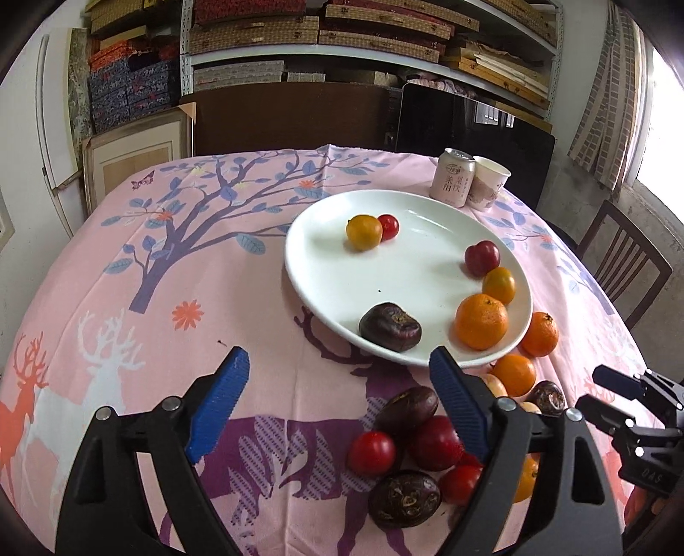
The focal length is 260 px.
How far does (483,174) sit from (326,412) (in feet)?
1.356

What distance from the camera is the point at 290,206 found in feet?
1.157

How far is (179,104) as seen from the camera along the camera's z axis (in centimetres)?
78.4

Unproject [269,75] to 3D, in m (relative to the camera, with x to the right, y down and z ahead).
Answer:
(-0.289, -0.865, 0.829)

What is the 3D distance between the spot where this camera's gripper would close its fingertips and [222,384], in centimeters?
6.3

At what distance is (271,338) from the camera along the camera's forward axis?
0.202m

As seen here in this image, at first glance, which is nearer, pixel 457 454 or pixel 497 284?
pixel 457 454

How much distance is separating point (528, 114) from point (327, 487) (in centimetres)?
162.3

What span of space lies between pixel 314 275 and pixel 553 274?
13.34 inches

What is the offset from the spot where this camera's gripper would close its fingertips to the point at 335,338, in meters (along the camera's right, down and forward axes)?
(-0.002, 0.010, 0.077)

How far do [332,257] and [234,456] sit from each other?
0.662 feet

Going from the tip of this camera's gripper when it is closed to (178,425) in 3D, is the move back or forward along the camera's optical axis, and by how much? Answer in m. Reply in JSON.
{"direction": "back", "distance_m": 0.071}

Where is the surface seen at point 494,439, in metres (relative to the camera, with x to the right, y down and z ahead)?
(0.046, 0.046, 0.057)

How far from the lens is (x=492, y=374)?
179 millimetres

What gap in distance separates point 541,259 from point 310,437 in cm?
39.3

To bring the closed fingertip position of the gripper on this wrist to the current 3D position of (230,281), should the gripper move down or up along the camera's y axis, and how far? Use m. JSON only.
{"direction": "up", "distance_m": 0.035}

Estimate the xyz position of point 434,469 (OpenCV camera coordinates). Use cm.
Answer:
(5.9, 11.5, 12.3)

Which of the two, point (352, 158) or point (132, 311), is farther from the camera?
point (352, 158)

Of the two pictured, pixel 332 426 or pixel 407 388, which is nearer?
pixel 332 426

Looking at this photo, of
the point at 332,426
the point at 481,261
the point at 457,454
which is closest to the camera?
the point at 457,454

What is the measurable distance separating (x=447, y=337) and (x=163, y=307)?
0.849 feet

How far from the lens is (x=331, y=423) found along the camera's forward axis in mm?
159

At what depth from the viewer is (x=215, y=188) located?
0.377 meters

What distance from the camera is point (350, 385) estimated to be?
180 millimetres

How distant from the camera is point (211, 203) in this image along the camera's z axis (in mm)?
339

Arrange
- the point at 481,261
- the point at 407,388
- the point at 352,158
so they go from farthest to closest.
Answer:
the point at 352,158, the point at 481,261, the point at 407,388

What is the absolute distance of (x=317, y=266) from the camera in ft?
0.819
